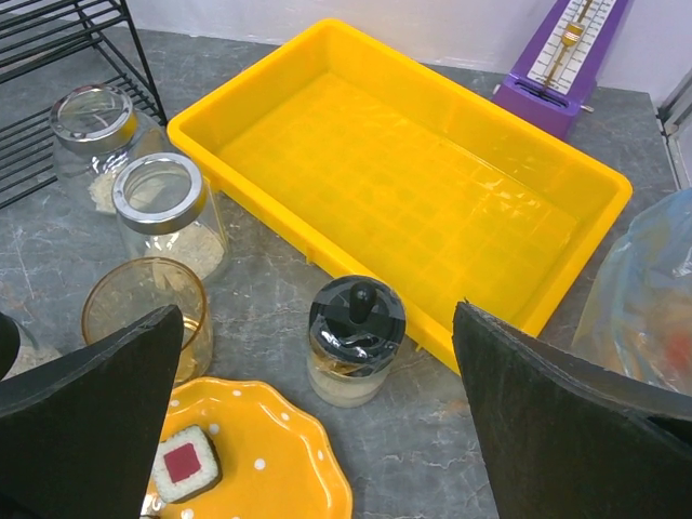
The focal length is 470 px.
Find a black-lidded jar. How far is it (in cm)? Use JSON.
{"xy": [355, 336], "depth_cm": 28.9}
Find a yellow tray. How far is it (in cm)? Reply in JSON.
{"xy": [406, 184], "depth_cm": 48.8}
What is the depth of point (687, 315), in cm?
17.3
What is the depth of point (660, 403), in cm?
7.0
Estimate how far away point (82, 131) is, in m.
0.384
